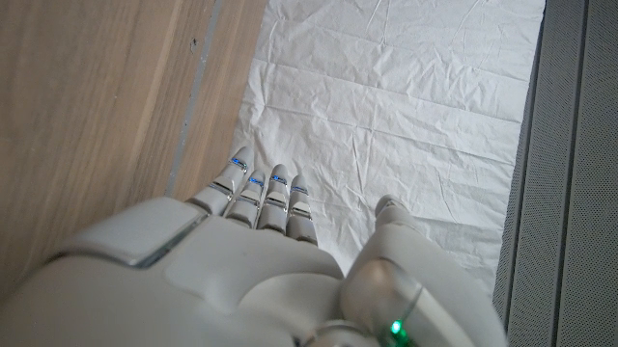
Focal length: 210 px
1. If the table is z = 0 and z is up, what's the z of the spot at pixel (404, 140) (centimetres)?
roughly 45.2 centimetres
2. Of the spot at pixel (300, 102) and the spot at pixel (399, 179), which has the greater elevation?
the spot at pixel (399, 179)
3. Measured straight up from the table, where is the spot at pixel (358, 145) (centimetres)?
roughly 32.4 centimetres
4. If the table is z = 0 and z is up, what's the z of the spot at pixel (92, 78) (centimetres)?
roughly 0.0 centimetres
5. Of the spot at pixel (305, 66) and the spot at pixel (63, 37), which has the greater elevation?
the spot at pixel (305, 66)
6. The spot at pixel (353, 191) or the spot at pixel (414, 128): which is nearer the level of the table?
the spot at pixel (353, 191)
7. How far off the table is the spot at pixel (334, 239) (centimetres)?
roughly 31.1 centimetres
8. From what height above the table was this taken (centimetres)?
roughly 12.6 centimetres
